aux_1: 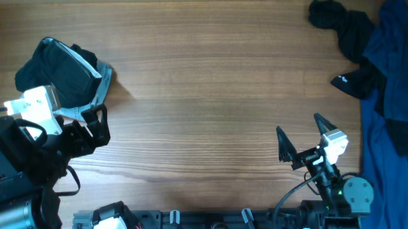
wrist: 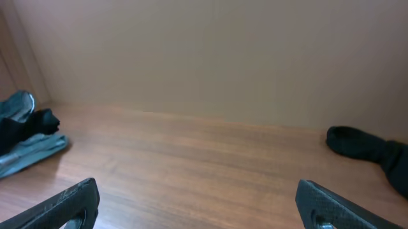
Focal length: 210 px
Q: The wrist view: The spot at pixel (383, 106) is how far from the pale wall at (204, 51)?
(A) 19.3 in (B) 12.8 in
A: A
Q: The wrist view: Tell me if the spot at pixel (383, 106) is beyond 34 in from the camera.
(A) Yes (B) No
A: B
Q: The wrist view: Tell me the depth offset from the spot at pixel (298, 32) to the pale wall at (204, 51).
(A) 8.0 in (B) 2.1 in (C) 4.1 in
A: C
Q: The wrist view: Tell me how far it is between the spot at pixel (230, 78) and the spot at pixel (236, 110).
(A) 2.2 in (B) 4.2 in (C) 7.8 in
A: B
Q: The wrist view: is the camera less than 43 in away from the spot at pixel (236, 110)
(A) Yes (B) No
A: A
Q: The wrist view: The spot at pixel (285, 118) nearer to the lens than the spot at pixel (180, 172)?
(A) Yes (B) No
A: B
